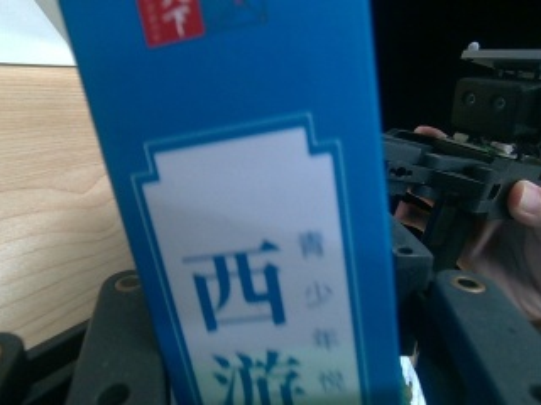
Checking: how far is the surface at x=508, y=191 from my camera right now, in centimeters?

It's about 19.7 centimeters away.

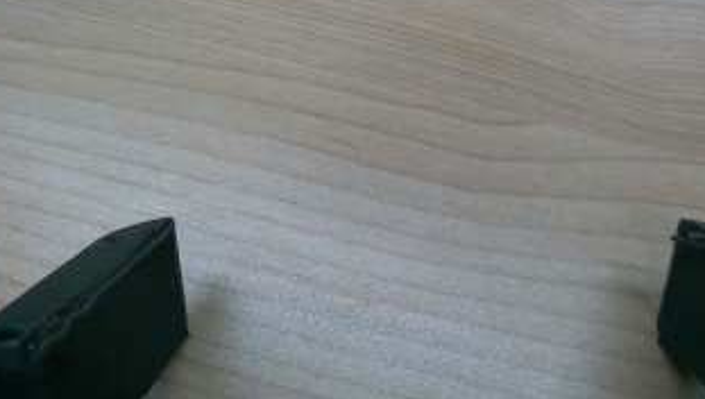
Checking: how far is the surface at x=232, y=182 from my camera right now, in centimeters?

It's about 11.1 centimeters away.

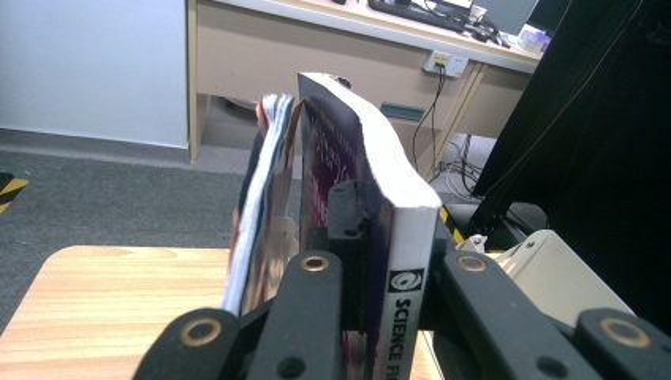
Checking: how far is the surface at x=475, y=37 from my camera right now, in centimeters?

It's about 150.7 centimeters away.

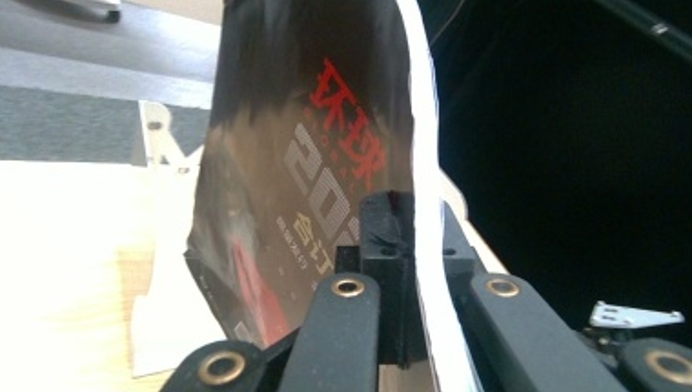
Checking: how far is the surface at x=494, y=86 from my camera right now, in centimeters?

It's about 151.7 centimeters away.

